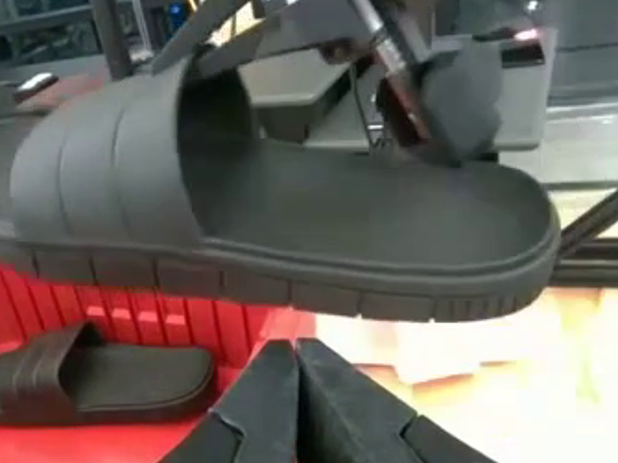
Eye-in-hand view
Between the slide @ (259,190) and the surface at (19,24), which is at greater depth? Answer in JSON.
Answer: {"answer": "surface at (19,24)"}
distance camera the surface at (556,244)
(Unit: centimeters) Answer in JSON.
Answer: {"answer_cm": 22.6}
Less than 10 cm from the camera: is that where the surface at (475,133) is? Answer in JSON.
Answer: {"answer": false}
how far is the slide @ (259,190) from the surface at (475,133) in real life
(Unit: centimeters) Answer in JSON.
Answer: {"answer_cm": 8.7}
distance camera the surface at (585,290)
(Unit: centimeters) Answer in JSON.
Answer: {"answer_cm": 68.3}
